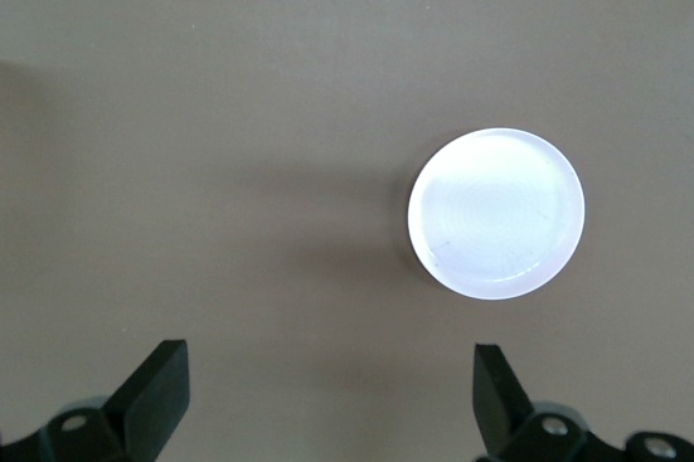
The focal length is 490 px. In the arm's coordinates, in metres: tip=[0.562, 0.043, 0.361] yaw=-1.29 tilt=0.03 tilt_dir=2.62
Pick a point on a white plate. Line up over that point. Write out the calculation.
White plate: at (496, 215)
Going straight down, the gripper lands at: (360, 187)
Gap right in the image ≈ 0.146 m
Gap up in the image ≈ -0.032 m
Image right, in the arm's axes = (cos(yaw), sin(yaw)) = (cos(-1.29), sin(-1.29)) = (0.277, -0.961)
Image up, in the arm's axes = (-sin(yaw), cos(yaw)) = (0.961, 0.277)
Move = gap right × image right + gap up × image up = 0.146 × (0.277, -0.961) + (-0.032) × (0.961, 0.277) = (0.010, -0.149) m
Target = tip + move = (0.562, 0.043) + (0.010, -0.149) = (0.572, -0.106) m
Distance to move = √(0.010² + (-0.149)²) = 0.149 m
Lined up before moving (within 0.02 m)? 0.149 ≥ 0.02, so no
